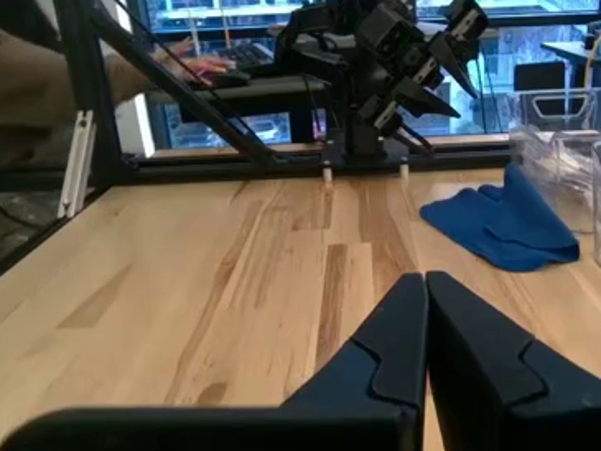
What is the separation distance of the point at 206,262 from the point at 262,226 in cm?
9.1

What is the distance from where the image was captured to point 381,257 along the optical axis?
1.696ft

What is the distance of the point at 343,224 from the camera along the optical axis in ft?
1.955

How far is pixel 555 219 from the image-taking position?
51.5 centimetres

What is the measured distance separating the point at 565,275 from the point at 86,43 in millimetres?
630

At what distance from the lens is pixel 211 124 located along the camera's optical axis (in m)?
0.756

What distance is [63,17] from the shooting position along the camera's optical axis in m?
0.698

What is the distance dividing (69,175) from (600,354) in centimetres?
63.9

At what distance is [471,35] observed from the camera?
22.59 inches

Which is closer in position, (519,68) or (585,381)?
(585,381)

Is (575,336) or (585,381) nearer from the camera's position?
(585,381)

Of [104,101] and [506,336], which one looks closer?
[506,336]

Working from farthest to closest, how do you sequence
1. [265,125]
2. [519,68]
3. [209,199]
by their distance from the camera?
[519,68] → [265,125] → [209,199]

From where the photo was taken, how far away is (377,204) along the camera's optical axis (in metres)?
0.642

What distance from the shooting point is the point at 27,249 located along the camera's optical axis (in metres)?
0.612

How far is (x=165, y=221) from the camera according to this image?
65.4 centimetres

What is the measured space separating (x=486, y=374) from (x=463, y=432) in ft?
0.050

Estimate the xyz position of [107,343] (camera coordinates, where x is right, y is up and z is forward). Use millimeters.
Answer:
(-143, -88, 434)

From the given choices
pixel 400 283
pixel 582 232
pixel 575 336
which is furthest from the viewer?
pixel 582 232

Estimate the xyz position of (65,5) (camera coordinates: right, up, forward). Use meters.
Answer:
(-0.286, 0.271, 0.693)

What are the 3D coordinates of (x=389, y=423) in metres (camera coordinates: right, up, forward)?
(0.006, -0.013, 0.034)

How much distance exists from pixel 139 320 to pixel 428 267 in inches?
9.94

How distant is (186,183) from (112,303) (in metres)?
0.313
